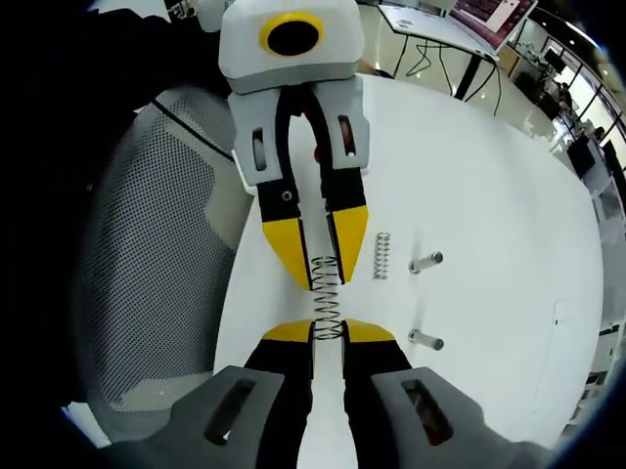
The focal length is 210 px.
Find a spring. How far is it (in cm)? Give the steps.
Pixel: (383, 238)
Opposite edges: (379, 279), (383, 232)
Size in pixels = sqrt((383 - 379)^2 + (279 - 232)^2) = 47 px
Real size ≈ 5.5 cm
Distance = focal length * real size / size in pixels = 210 * 5.5 / 47 = 24.6 cm
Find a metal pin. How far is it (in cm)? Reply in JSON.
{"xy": [418, 264], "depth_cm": 20.7}
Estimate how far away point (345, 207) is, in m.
0.120
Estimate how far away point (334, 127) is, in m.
0.109
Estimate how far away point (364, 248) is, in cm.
23.5
